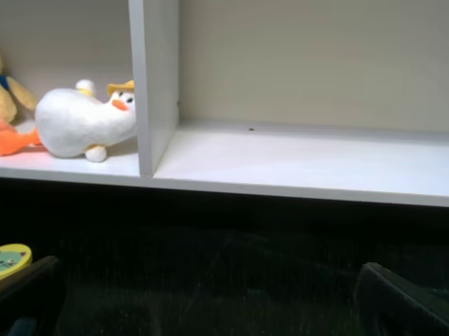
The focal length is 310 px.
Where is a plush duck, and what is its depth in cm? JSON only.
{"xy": [82, 124], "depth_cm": 31.1}
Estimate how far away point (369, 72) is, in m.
0.404
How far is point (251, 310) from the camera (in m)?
0.279
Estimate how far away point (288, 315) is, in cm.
27.5
